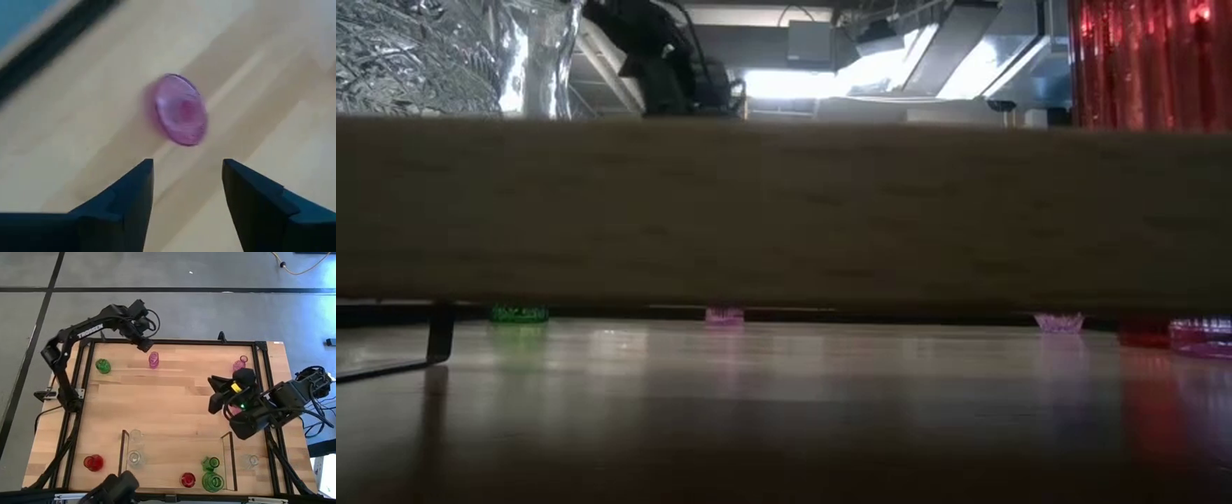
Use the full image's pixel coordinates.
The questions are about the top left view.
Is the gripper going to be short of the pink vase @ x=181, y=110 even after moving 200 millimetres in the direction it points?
no
